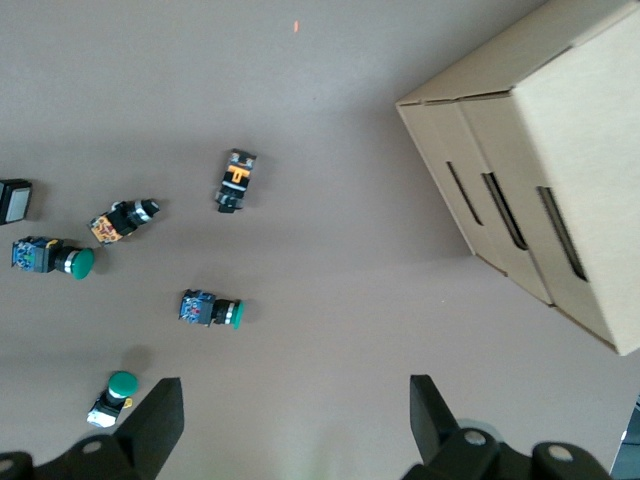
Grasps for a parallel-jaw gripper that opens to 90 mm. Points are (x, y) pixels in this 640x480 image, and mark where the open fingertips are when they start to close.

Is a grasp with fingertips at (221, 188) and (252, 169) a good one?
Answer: No

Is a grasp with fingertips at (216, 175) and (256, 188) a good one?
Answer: Yes

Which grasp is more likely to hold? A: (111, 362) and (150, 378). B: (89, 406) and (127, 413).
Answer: B

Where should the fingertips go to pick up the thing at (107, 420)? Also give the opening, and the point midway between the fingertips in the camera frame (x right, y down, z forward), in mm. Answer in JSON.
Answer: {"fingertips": [[92, 385], [141, 406]], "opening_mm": 73, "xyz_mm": [-291, 220, 544]}

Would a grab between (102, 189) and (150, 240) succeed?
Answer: Yes

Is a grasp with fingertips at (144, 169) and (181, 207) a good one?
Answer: No

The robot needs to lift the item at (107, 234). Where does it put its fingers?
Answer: [[109, 196], [143, 234]]

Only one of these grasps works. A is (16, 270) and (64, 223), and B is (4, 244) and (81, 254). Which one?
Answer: A

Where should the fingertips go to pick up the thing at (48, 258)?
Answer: [[57, 274], [61, 231]]

